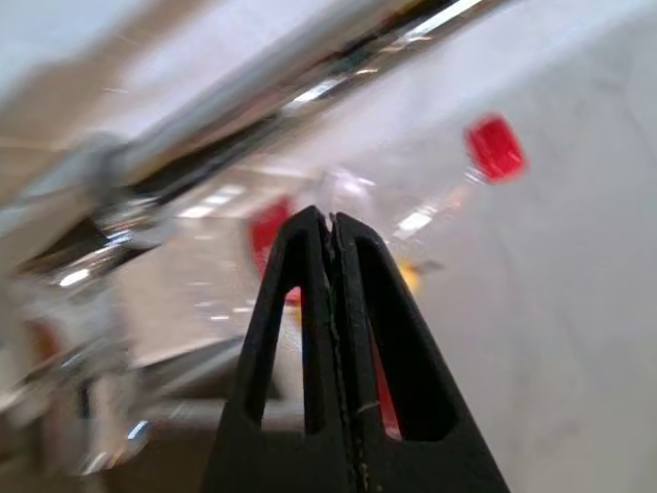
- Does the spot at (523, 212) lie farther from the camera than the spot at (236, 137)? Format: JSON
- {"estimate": true}
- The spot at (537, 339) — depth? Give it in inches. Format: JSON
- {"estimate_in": 21.3}
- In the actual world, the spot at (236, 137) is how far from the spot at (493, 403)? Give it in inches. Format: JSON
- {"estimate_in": 16.6}
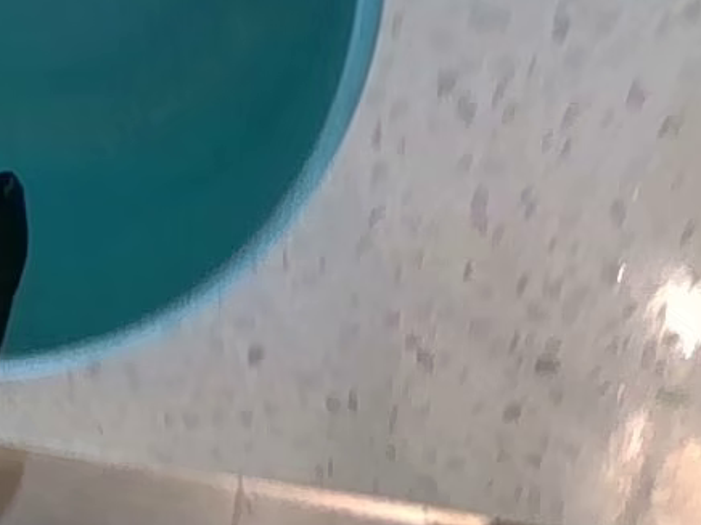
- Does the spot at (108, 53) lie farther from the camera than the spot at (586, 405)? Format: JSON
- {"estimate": false}
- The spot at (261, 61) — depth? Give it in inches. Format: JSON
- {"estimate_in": 6.4}
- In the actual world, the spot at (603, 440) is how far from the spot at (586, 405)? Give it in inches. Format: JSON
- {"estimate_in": 0.4}
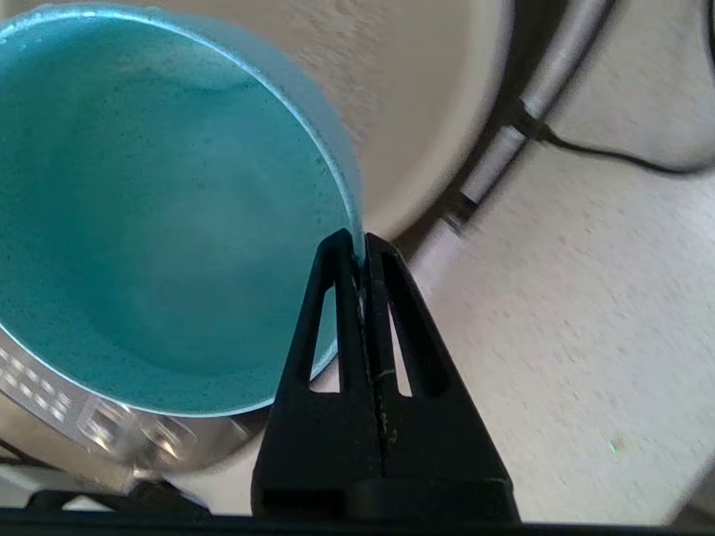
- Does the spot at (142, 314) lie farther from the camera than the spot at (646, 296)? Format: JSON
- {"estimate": false}
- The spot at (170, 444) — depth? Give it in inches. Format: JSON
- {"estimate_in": 9.8}
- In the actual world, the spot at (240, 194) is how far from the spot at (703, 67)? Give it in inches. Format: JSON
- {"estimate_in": 15.6}
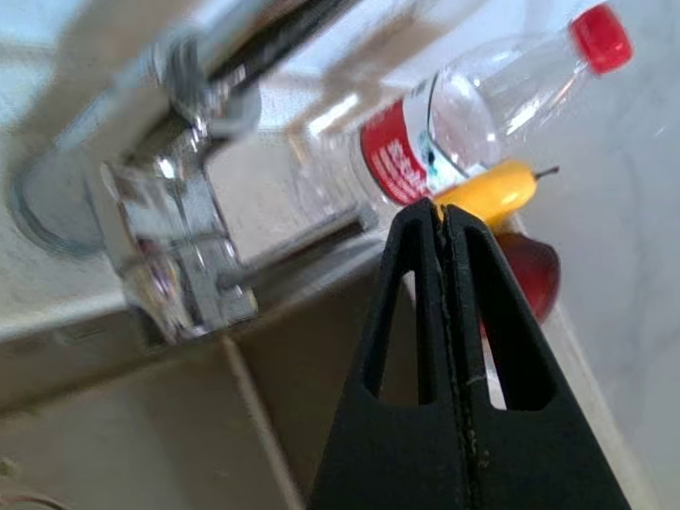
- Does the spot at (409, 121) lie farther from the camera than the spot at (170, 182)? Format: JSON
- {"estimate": true}
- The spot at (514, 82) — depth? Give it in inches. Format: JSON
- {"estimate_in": 12.6}
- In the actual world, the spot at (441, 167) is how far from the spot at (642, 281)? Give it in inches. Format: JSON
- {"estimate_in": 9.8}
